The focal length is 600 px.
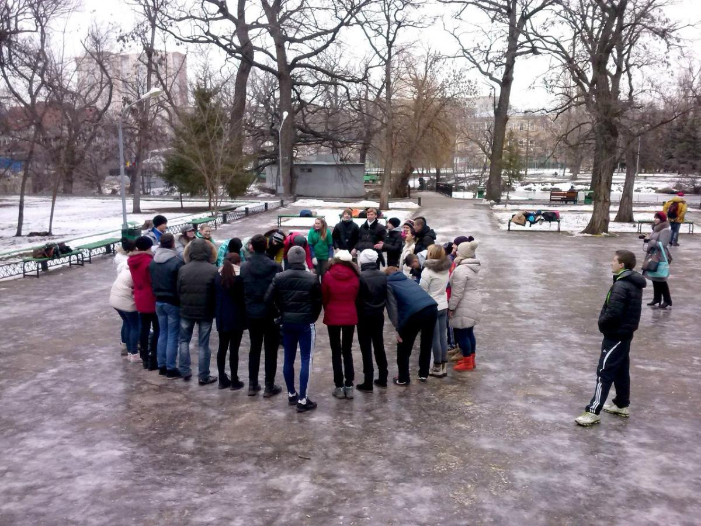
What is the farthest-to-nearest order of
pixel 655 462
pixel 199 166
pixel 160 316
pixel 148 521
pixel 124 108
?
pixel 199 166 > pixel 124 108 > pixel 160 316 > pixel 655 462 > pixel 148 521

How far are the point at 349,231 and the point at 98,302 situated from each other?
495 centimetres

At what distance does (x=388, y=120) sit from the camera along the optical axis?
30734 mm

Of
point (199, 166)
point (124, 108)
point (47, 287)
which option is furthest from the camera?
point (199, 166)

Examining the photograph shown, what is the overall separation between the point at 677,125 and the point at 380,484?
45190mm

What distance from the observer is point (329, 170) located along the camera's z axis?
139 feet

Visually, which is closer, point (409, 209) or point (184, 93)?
point (409, 209)

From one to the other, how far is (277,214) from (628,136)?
15.4 meters

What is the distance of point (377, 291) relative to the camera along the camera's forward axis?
6441 millimetres

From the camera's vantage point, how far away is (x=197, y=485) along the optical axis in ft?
15.9

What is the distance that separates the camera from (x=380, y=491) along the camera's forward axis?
187 inches

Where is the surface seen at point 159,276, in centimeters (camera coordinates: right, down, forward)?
(-217, 15, 686)

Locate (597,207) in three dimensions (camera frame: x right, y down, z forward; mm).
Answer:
(8716, -1945, 21266)

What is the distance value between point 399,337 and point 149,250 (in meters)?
3.17

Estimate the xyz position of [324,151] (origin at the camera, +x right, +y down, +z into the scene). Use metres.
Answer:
(-2.58, -11.06, 59.97)

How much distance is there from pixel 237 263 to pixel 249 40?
31.4 metres

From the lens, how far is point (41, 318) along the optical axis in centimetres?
1012

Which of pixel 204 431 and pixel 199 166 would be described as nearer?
pixel 204 431

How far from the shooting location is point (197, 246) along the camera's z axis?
22.1 feet

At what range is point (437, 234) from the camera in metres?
21.0

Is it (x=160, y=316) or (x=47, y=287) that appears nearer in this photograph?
(x=160, y=316)

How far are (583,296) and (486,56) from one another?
16512 millimetres

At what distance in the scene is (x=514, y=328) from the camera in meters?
9.48
